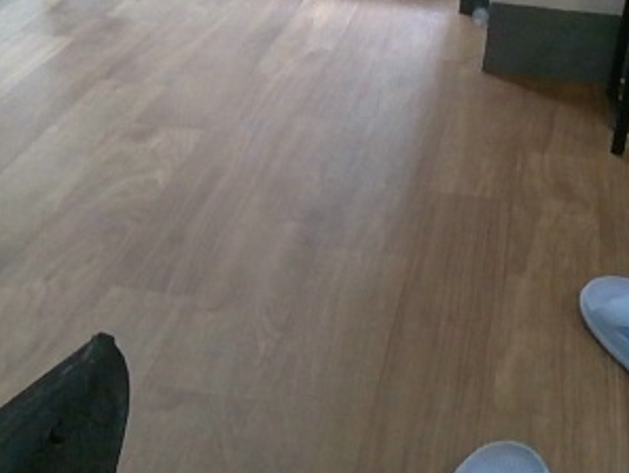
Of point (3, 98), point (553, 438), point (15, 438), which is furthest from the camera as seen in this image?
point (3, 98)

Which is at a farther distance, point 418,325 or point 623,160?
point 623,160

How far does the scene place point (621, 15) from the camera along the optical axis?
1.190 m

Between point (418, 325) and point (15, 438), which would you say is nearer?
point (15, 438)

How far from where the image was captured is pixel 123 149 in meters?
1.165

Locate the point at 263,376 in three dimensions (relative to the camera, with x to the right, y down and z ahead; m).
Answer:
(-0.046, 0.130, 0.810)

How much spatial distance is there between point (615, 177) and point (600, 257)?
181 millimetres

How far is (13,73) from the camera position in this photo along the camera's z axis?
54.22 inches

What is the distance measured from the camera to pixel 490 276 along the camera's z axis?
35.85 inches

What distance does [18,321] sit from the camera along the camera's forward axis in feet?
2.912

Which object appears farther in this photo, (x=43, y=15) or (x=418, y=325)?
(x=43, y=15)

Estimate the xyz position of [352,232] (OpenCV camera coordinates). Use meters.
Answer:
(0.046, -0.006, 0.986)

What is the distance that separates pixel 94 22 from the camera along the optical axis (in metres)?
1.539

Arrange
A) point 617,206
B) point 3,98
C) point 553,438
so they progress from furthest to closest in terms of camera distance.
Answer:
1. point 3,98
2. point 617,206
3. point 553,438

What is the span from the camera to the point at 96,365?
0.308 feet

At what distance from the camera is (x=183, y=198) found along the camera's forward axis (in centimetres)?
106.0

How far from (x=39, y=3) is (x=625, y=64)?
1.087m

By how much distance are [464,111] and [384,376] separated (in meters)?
0.549

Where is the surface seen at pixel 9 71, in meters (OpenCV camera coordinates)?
(-0.484, -0.265, 1.377)

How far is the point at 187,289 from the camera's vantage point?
3.008 ft

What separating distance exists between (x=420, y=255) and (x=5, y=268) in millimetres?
458

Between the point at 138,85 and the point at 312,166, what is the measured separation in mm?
372

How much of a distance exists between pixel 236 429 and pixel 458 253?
0.332 m
